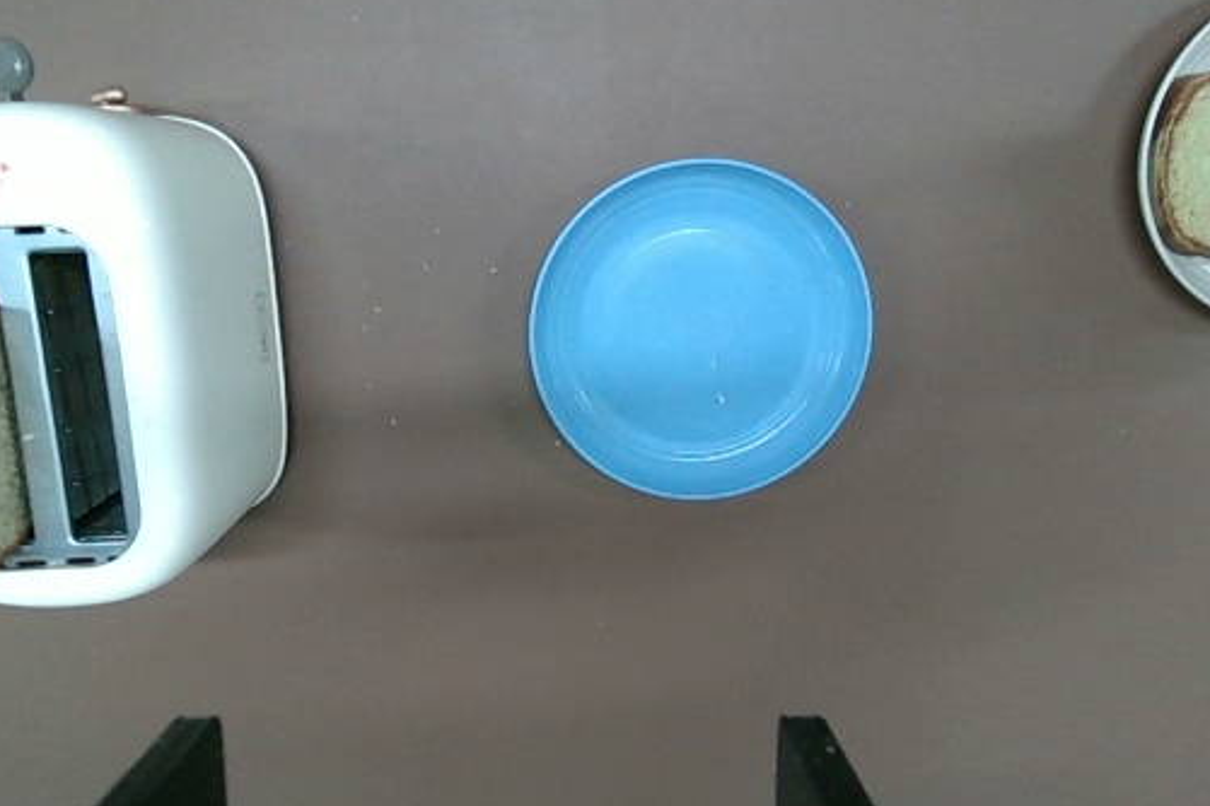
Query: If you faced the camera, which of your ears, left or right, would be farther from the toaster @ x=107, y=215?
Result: left
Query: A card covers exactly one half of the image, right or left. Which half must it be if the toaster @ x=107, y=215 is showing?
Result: right
